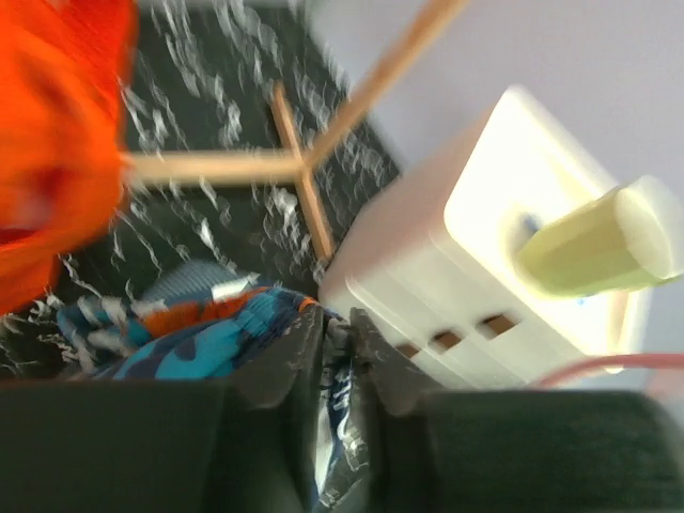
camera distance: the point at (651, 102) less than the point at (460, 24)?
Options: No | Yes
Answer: Yes
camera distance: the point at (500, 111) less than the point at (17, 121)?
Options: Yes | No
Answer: No
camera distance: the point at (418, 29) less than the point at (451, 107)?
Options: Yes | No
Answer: Yes
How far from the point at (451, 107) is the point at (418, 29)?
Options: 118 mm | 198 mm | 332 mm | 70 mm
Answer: 332 mm
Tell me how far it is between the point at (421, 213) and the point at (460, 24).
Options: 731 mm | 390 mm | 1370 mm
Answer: 390 mm
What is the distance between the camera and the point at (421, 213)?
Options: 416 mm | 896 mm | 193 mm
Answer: 416 mm
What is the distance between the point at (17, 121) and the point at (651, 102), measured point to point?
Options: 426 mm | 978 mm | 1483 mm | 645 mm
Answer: 645 mm
